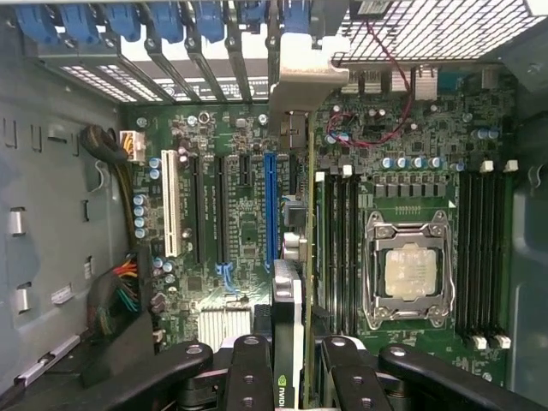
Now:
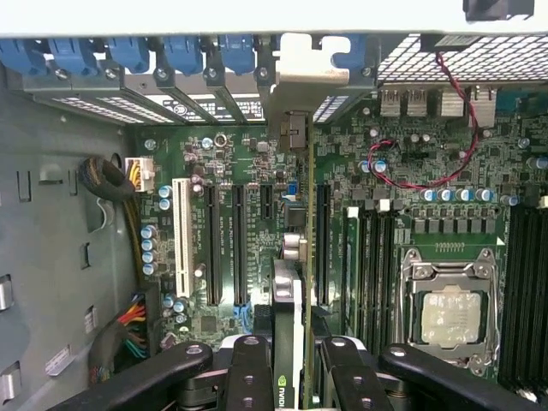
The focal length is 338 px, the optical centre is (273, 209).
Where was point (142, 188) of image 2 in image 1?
[135, 158]
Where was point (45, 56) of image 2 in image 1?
[58, 28]
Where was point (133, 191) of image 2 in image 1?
[126, 158]
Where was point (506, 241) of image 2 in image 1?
[457, 204]
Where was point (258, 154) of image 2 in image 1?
[237, 130]
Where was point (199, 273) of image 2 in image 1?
[185, 235]
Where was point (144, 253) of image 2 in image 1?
[136, 219]
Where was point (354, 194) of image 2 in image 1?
[321, 164]
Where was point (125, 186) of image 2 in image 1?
[120, 152]
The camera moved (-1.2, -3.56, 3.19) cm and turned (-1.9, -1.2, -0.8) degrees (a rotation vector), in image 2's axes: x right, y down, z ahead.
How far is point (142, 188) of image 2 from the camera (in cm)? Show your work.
Match in image 1: (135, 158)
Lens distortion: small
Corrected for the turn = (135, 158) rotated by (1.9, 1.2, 0.8) degrees = (143, 145)
Disparity in y = 145 - 188 = -43 px
Pixels from centre = 145 - 209 = -64 px
Depth = (focal length * move down - pixels from centre * move ahead) / disparity = (338 * (-3.56) - (-64) * 3.19) / (-43) = (-1203.28 - (-204.16)) / (-43) = -999.12 / (-43) = 23.2 cm
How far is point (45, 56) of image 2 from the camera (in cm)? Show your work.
Match in image 1: (58, 28)
Lens distortion: small
Corrected for the turn = (58, 28) rotated by (1.9, 1.2, 0.8) degrees = (67, 13)
Disparity in y = 13 - 56 = -43 px
Pixels from centre = 13 - 209 = -196 px
Depth = (focal length * move down - pixels from centre * move ahead) / disparity = (338 * (-3.56) - (-196) * 3.19) / (-43) = (-1203.28 - (-625.24)) / (-43) = -578.04 / (-43) = 13.4 cm
